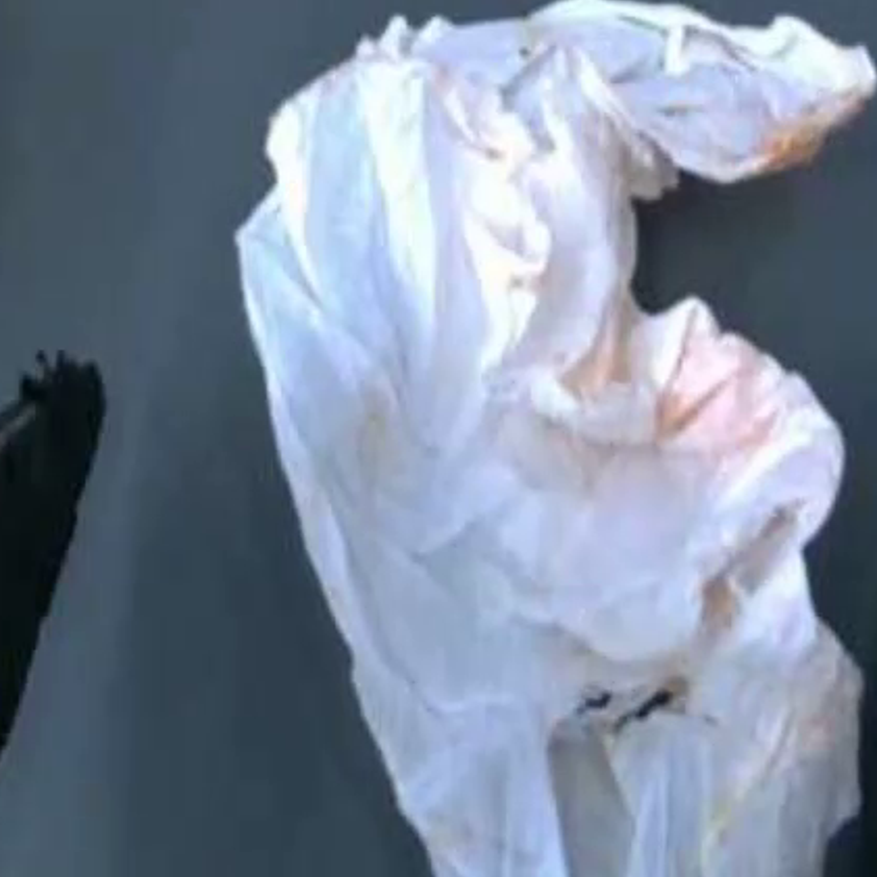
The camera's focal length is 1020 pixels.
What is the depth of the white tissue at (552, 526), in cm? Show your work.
True size ≈ 5.3 cm
Edge pixels: (300, 521), (810, 533)
Apparent size = sqrt((810 - 300)^2 + (533 - 521)^2) = 510 px
Depth = focal length * true size / apparent size = 1020 * 5.3 / 510 = 10.6 cm
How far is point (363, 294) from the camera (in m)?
0.114
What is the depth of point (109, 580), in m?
0.120
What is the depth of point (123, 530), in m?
0.122
